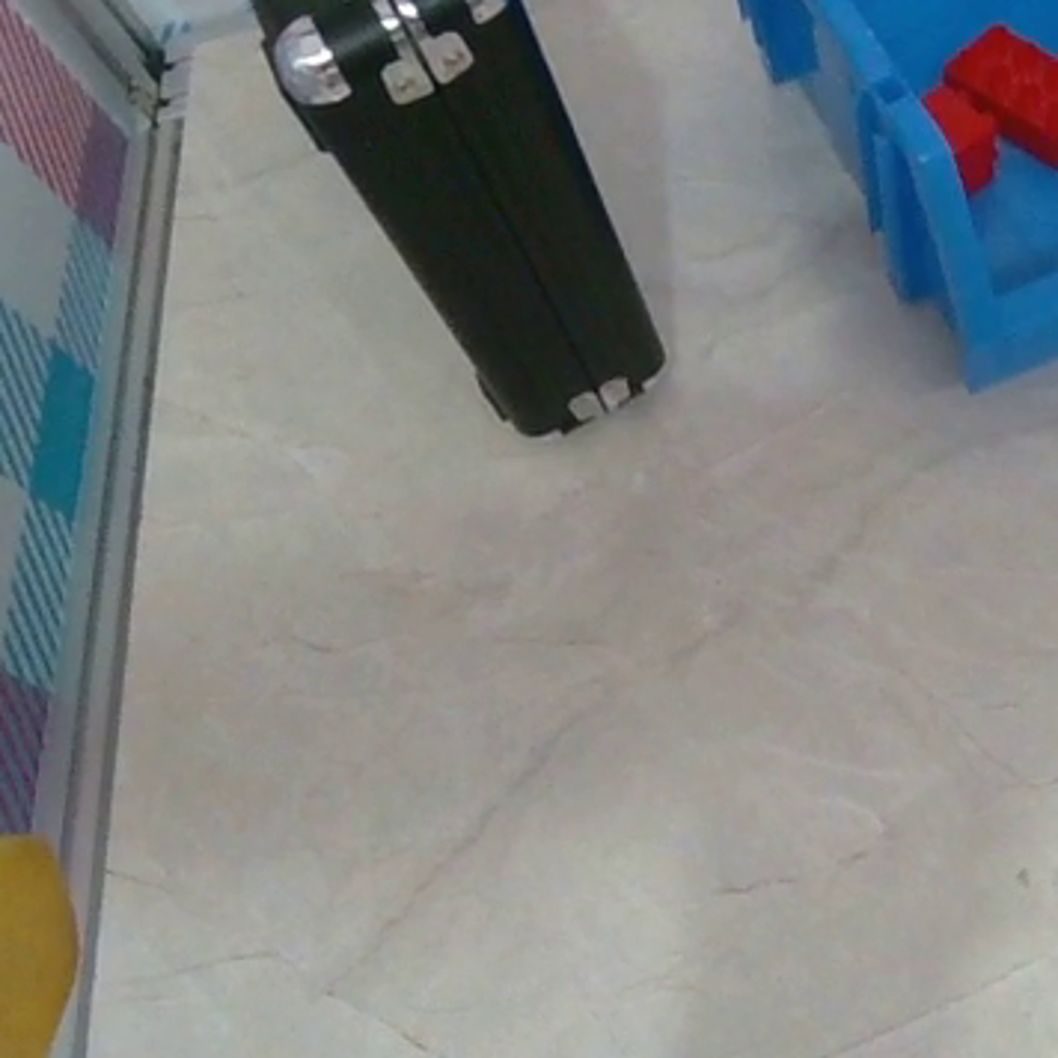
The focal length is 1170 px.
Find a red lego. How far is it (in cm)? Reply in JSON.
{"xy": [1053, 108], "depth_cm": 45.8}
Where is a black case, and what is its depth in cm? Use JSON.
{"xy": [399, 37], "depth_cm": 28.8}
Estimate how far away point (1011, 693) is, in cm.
38.2
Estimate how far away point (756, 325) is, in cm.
47.4
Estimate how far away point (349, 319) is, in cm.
52.8
